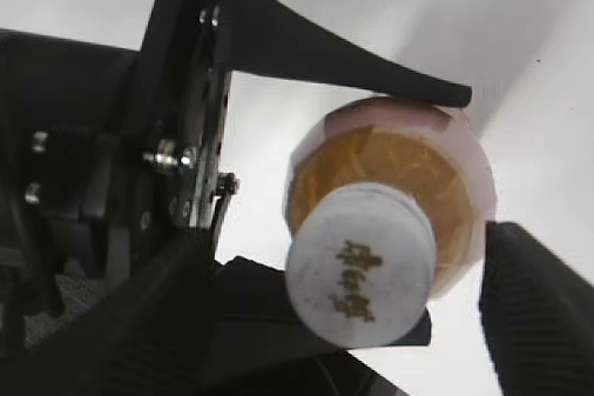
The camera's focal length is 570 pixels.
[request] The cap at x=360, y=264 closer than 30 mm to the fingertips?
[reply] yes
